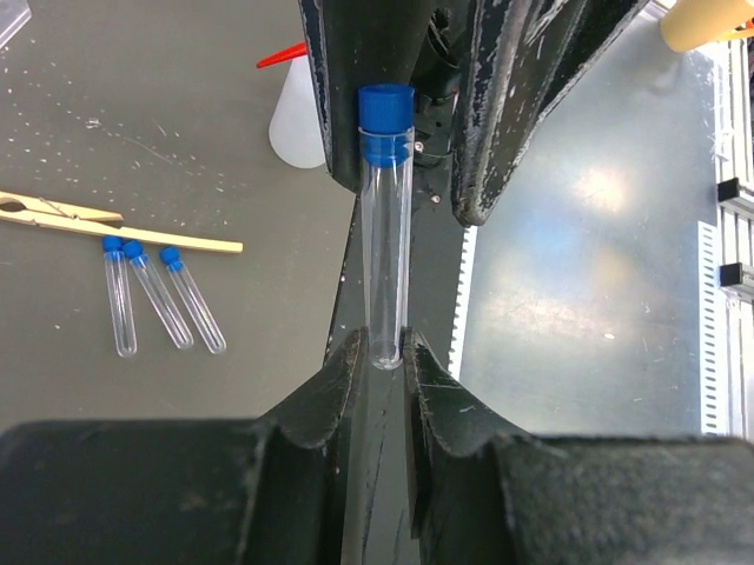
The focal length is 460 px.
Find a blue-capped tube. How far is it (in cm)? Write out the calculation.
Position in the image: (388, 236)
Edge pixels: (361, 227), (410, 226)
Size in the image = √((410 - 361)² + (227 - 226)²) = 49 px
Physical size ≈ 1.3 cm
Distance = focal length · physical size / size in the image = 460 · 1.3 / 49 = 12.2 cm
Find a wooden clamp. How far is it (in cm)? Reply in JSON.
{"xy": [119, 230], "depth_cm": 33.0}
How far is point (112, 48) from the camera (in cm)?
36.3
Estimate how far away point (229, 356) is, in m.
0.36
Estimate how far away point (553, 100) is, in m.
0.10
